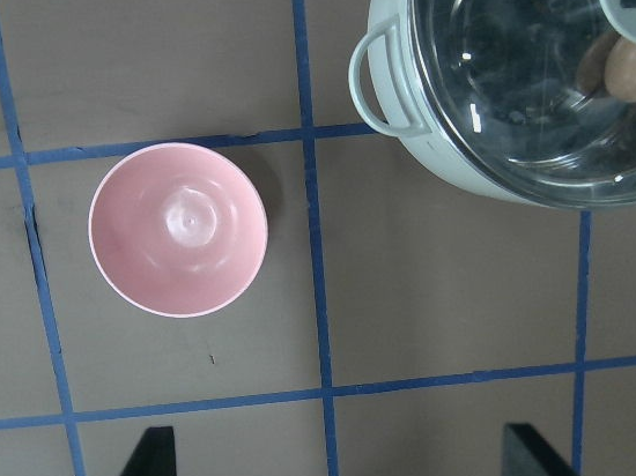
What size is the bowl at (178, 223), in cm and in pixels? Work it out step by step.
True size ≈ 13.3 cm
Edge pixels: (89, 230), (267, 230)
Size in pixels = 267 − 89 = 178 px
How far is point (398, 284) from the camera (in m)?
0.477
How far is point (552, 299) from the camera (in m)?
0.486
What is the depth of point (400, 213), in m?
0.463
